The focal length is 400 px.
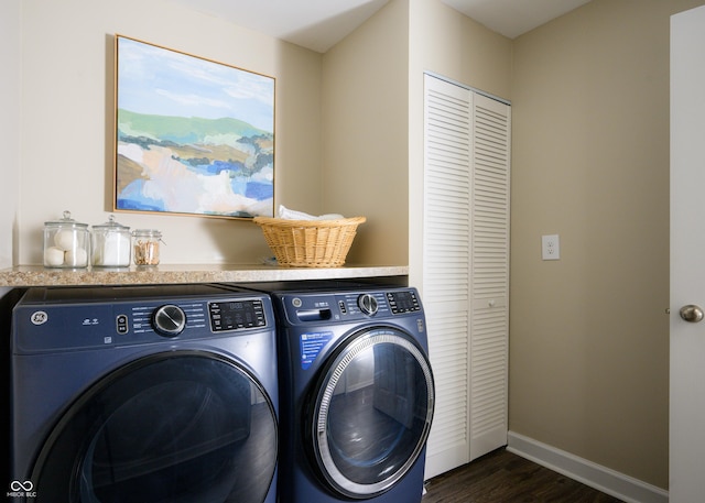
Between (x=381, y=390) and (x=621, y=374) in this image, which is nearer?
(x=381, y=390)

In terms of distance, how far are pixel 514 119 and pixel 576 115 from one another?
343mm

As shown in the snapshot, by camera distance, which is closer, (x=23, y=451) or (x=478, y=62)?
(x=23, y=451)

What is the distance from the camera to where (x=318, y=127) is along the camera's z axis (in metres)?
2.38

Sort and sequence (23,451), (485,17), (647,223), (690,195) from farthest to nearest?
(485,17), (647,223), (690,195), (23,451)

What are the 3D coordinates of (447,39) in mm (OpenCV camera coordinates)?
(472, -1053, 1982)

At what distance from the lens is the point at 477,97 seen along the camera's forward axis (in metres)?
2.12

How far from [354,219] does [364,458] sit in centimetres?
91

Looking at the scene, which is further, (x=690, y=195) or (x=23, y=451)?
(x=690, y=195)

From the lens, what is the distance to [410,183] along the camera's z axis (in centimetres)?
182

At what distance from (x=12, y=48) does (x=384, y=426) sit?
1.89 m

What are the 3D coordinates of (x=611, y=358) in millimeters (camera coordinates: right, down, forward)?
(1222, 503, 1886)

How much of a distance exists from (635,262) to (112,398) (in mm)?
2061

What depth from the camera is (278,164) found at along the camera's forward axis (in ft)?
7.24

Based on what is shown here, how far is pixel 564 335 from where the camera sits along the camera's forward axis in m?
2.06

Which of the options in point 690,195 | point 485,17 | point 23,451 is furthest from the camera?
point 485,17

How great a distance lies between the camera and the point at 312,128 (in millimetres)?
2350

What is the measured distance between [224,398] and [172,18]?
177 centimetres

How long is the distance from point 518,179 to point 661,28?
34.5 inches

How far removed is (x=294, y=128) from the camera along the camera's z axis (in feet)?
7.46

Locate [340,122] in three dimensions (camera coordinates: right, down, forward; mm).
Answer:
(-64, -716, 2225)

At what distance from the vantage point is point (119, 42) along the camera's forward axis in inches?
68.4

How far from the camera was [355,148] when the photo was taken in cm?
212
